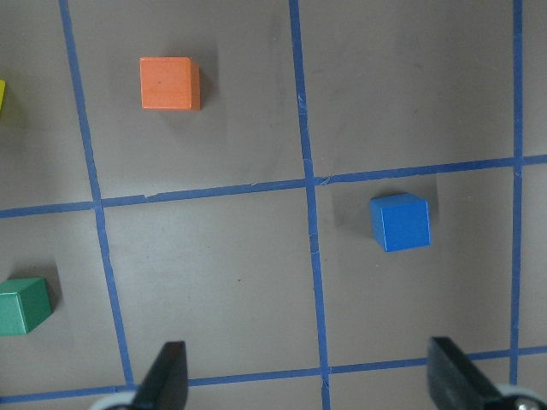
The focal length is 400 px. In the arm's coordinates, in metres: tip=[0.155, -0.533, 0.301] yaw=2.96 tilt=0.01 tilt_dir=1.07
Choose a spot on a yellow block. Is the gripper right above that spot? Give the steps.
Yellow block: at (2, 83)
Spot straight below the gripper: (286, 223)
Offset right in the image: about -0.304 m
Offset up in the image: about 0.163 m
Image right, in the arm's axes = (cos(yaw), sin(yaw)) = (cos(2.96), sin(2.96)) = (-0.984, 0.181)
Image up, in the arm's axes = (-sin(yaw), cos(yaw)) = (-0.181, -0.984)
Move = offset right * image right + offset up * image up = -0.304 * (-0.984, 0.181) + 0.163 * (-0.181, -0.984) = (0.270, -0.215) m
Goal = tip + move = (0.155, -0.533) + (0.270, -0.215) = (0.425, -0.748) m
Distance to move = sqrt(0.270^2 + (-0.215)^2) = 0.345 m
Lined up (within 0.02 m)? 0.345 >= 0.02, so no
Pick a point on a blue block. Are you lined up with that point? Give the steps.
Blue block: at (399, 217)
Spot straight below the gripper: (286, 223)
Offset right in the image: about 0.116 m
Offset up in the image: about 0.013 m
Image right, in the arm's axes = (cos(yaw), sin(yaw)) = (cos(2.96), sin(2.96)) = (-0.984, 0.181)
Image up, in the arm's axes = (-sin(yaw), cos(yaw)) = (-0.181, -0.984)
Move = offset right * image right + offset up * image up = 0.116 * (-0.984, 0.181) + 0.013 * (-0.181, -0.984) = (-0.116, 0.008) m
Goal = tip + move = (0.155, -0.533) + (-0.116, 0.008) = (0.039, -0.525) m
Distance to move = sqrt((-0.116)^2 + 0.008^2) = 0.116 m
Lined up (within 0.02 m)? 0.116 >= 0.02, so no
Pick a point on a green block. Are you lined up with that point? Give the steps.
Green block: at (26, 307)
Spot straight below the gripper: (286, 223)
Offset right in the image: about -0.289 m
Offset up in the image: about -0.082 m
Image right, in the arm's axes = (cos(yaw), sin(yaw)) = (cos(2.96), sin(2.96)) = (-0.984, 0.181)
Image up, in the arm's axes = (-sin(yaw), cos(yaw)) = (-0.181, -0.984)
Move = offset right * image right + offset up * image up = -0.289 * (-0.984, 0.181) + (-0.082) * (-0.181, -0.984) = (0.299, 0.028) m
Goal = tip + move = (0.155, -0.533) + (0.299, 0.028) = (0.454, -0.505) m
Distance to move = sqrt(0.299^2 + 0.028^2) = 0.300 m
Lined up (within 0.02 m)? 0.300 >= 0.02, so no
